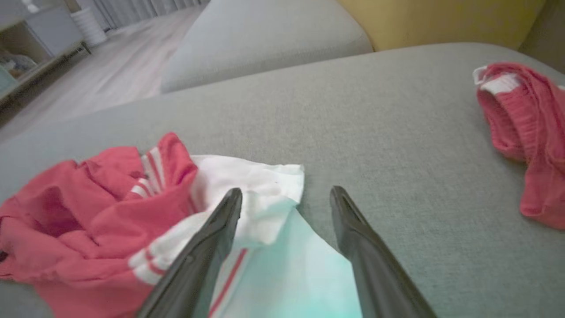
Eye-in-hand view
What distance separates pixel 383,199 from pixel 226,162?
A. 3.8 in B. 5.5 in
B. 5.5 in
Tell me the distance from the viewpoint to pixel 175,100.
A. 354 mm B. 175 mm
A. 354 mm
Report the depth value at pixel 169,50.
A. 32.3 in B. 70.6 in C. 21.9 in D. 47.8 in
B. 70.6 in
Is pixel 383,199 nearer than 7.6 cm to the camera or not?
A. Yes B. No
B. No
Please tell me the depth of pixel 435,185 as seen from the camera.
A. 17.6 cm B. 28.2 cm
A. 17.6 cm
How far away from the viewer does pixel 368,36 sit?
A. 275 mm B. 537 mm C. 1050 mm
B. 537 mm
